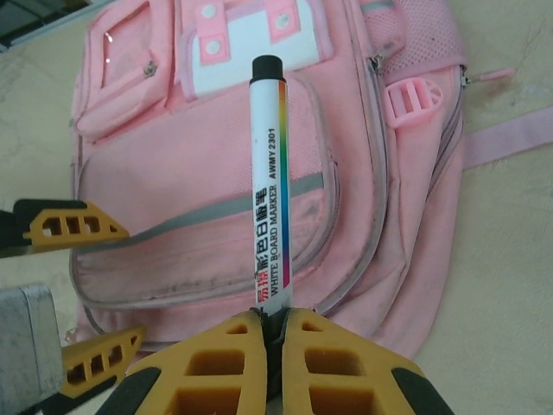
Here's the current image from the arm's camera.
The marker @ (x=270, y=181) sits 3.5 inches from the camera.
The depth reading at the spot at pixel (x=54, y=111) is 20.0 inches.
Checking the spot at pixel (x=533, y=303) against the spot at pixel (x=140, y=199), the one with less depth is the spot at pixel (x=533, y=303).
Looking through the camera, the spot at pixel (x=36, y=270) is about 16.3 inches away.
